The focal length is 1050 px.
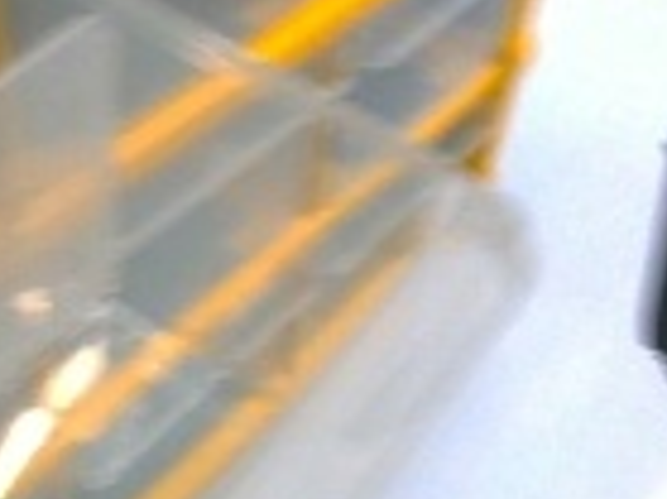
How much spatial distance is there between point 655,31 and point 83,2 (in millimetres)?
557

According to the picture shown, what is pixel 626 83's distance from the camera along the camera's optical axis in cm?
62.7

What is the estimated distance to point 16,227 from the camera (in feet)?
0.581

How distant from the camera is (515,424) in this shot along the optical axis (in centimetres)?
47.0

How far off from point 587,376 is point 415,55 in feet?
0.623

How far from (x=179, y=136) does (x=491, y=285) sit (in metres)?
0.063

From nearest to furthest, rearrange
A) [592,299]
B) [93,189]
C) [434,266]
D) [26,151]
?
[434,266] < [26,151] < [93,189] < [592,299]

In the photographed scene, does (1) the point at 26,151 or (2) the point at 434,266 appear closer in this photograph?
(2) the point at 434,266

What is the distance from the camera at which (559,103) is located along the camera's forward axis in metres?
0.610

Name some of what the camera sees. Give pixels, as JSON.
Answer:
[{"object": "clear drawer", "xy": [165, 290]}]

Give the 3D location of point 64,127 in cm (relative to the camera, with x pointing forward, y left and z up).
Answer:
(17.3, 4.6, 2.1)

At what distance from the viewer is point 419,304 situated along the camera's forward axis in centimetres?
13.6

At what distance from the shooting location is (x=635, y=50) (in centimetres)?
65.1

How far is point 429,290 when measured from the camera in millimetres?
137

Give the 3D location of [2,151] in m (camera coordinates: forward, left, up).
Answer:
(0.162, 0.054, 0.016)

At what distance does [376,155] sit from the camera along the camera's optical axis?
0.495ft
